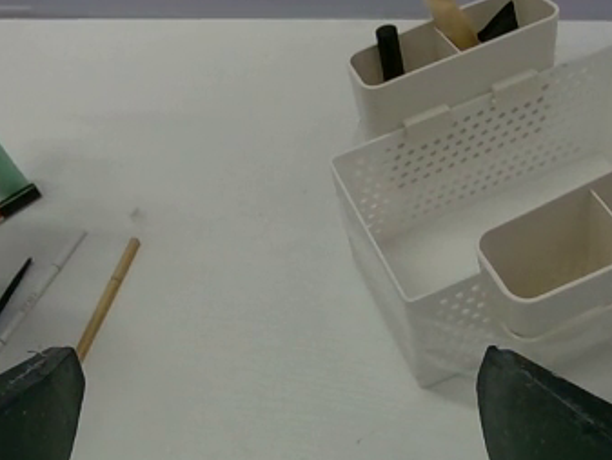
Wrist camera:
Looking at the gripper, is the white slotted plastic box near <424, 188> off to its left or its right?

Right.

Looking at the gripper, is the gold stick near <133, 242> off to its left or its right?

Left.

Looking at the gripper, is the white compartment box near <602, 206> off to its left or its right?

Right.

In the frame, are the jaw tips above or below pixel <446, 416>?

Above.

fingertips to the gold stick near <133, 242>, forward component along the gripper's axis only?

~0.305 m.

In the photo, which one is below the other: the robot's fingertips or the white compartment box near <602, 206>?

The robot's fingertips.

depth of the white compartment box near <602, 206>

~0.336 m.

